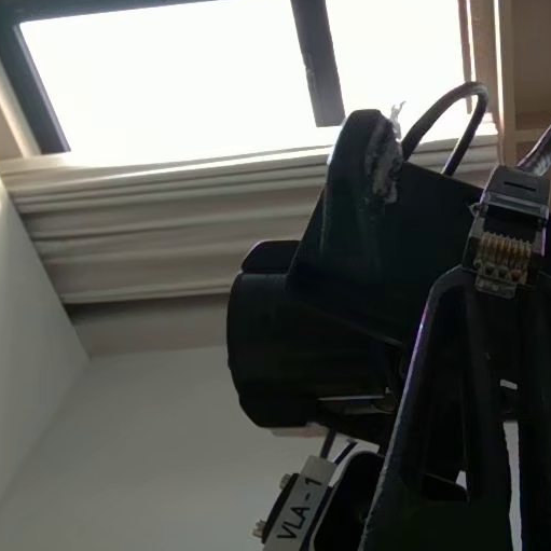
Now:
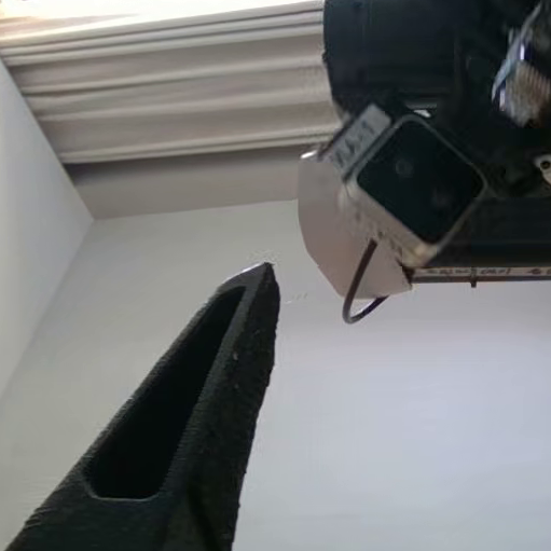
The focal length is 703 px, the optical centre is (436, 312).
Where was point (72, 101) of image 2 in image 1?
[79, 246]
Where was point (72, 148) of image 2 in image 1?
[74, 289]
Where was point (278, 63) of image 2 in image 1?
[277, 211]
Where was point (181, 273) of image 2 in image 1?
[171, 411]
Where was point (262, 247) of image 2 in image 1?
hidden
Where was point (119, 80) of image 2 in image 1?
[124, 226]
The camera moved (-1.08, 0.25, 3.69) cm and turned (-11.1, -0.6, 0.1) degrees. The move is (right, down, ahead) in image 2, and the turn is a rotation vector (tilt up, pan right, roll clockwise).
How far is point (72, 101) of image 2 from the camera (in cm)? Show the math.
Match in image 1: (79, 246)
Lens distortion: small
Without the rotation = (79, 246) rotated by (11.1, 0.6, -0.1) degrees = (75, 106)
Shift in y = 106 - 101 = 5 px, too small to triangulate
Depth ~ 253.2 cm
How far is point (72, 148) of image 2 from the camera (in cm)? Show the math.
Match in image 1: (74, 289)
Lens distortion: small
Without the rotation = (74, 289) rotated by (11.1, 0.6, -0.1) degrees = (74, 151)
Shift in y = 151 - 148 = 3 px, too small to triangulate
Depth ~ 265.5 cm
